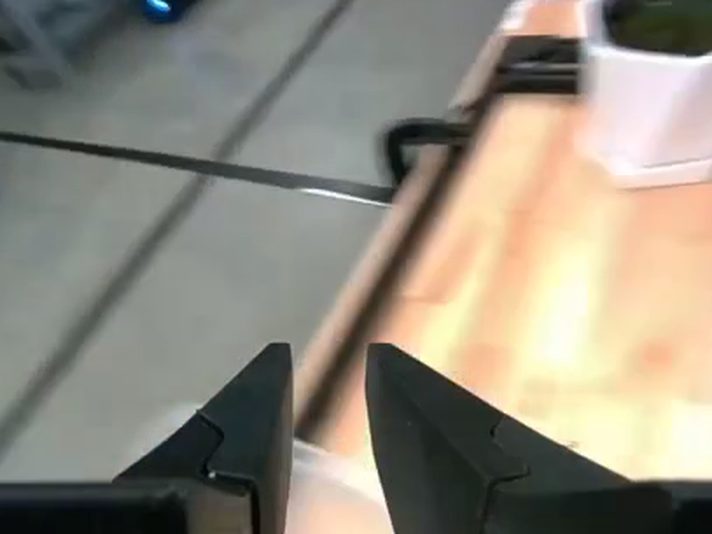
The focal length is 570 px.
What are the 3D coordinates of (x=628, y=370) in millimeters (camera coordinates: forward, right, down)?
(444, 199, 76)

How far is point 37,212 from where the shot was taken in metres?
2.568

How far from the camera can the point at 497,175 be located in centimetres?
60.6

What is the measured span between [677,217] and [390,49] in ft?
7.203

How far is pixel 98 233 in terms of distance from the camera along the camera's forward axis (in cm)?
229.8

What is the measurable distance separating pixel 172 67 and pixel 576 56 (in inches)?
113.15

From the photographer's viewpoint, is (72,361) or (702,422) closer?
(702,422)

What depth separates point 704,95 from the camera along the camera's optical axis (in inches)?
18.03

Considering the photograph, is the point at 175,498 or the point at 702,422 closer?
the point at 175,498

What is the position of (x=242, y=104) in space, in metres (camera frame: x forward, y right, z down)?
(2.609, -0.535, -0.760)

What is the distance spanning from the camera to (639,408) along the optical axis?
42.5 centimetres

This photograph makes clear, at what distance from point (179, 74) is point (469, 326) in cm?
293.8

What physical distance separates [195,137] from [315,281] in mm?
1176

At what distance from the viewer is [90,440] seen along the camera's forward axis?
1636 mm

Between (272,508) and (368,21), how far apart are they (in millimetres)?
2923

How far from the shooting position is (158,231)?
2.185 metres

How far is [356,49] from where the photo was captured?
2606 millimetres

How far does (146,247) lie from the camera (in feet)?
7.031

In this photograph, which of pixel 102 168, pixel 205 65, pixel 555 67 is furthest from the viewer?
pixel 205 65

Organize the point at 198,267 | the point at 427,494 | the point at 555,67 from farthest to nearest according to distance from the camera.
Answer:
the point at 198,267 → the point at 555,67 → the point at 427,494

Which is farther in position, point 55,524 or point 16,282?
point 16,282

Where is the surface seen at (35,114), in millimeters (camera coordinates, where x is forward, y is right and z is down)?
(3272, -1974, -943)

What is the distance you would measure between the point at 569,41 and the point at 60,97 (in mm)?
3462
